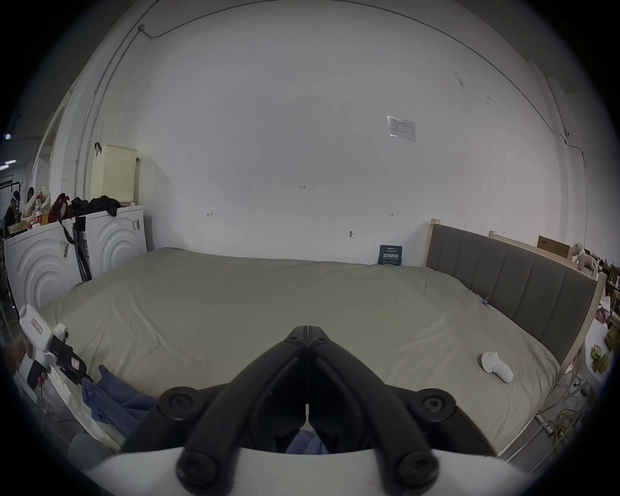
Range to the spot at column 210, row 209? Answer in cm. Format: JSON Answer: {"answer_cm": 114.4}
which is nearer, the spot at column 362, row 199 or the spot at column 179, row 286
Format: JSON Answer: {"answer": "spot at column 179, row 286"}
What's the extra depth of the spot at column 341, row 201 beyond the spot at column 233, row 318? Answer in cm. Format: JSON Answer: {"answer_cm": 62.9}
